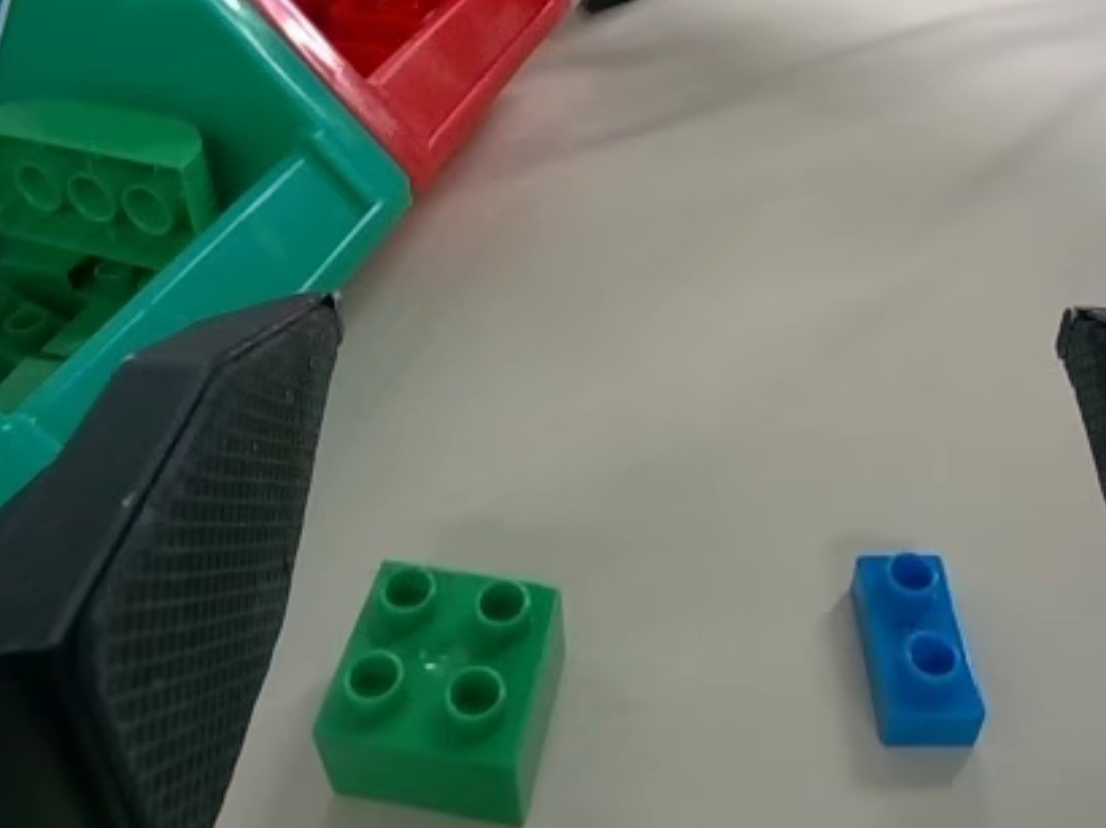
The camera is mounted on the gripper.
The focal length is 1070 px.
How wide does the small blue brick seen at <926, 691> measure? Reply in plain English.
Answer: Close to 16 millimeters.
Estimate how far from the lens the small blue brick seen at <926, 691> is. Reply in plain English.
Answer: Roughly 164 millimeters.
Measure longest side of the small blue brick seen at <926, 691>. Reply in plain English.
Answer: It comes to about 33 millimeters.
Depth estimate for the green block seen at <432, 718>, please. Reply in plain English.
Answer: The green block seen at <432, 718> sits about 157 millimeters away.
